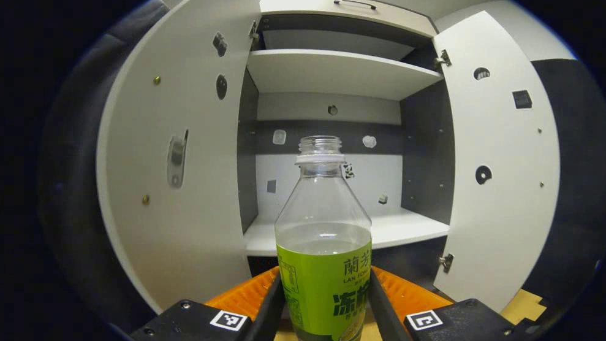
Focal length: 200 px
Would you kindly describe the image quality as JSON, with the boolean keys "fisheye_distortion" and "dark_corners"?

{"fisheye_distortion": true, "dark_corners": true}

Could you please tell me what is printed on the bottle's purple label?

The label is actually green rather than purple, and it has Chinese characters printed on it.

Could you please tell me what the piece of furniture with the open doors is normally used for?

It is a cabinet, which is normally used for storing things.

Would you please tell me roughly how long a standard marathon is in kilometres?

A standard marathon is about 42.2 kilometres long.

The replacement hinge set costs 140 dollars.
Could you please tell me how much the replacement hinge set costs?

The replacement hinge set costs 140 dollars.

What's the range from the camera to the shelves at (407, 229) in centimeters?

38.9

